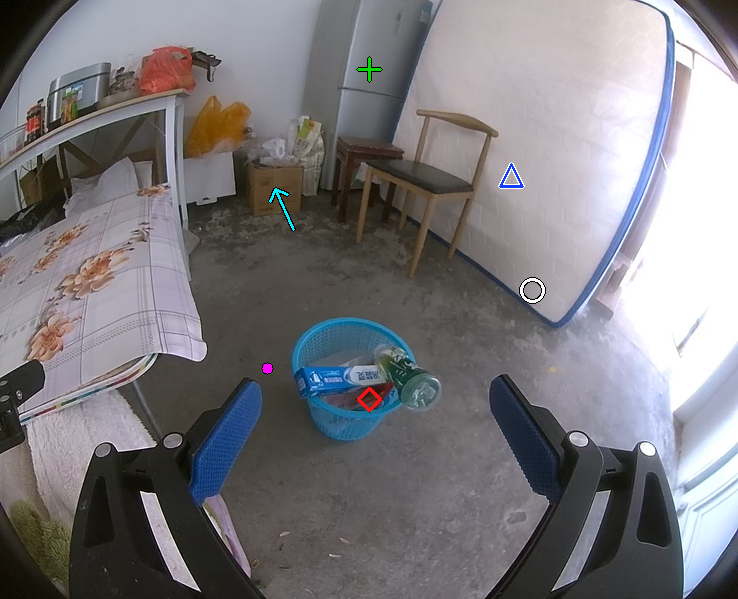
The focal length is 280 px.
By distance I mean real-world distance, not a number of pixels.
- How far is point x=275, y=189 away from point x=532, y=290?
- About 139.6 cm
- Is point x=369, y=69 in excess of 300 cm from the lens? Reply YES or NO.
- NO
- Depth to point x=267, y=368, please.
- About 74.6 cm
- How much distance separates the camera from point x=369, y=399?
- About 54.7 cm
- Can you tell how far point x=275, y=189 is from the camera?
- About 138.3 cm
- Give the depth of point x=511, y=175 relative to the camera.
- About 111.8 cm
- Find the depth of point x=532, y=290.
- About 118.3 cm
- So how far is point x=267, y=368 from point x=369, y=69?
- About 175.0 cm
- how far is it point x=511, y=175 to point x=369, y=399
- About 116.0 cm
